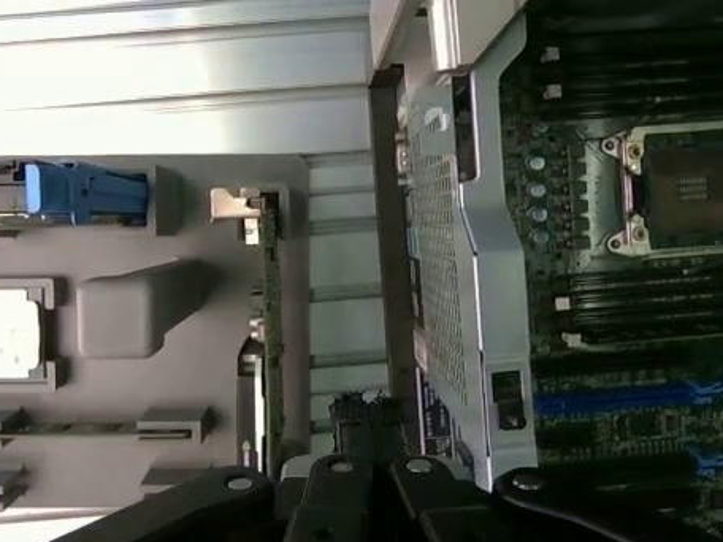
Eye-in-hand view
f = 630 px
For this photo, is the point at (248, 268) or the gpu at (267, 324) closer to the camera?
I'd say the gpu at (267, 324).
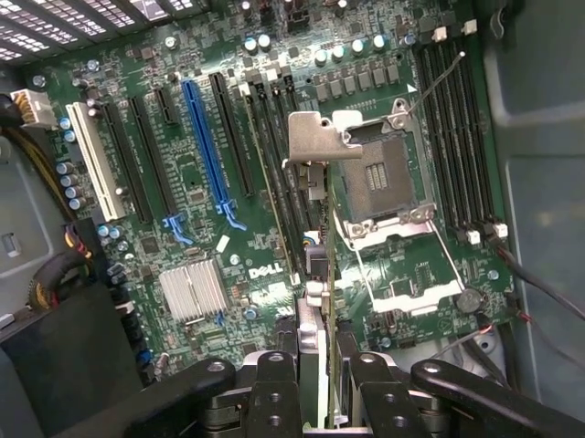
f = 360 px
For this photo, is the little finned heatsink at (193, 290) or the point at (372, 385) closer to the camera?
I'd say the point at (372, 385).
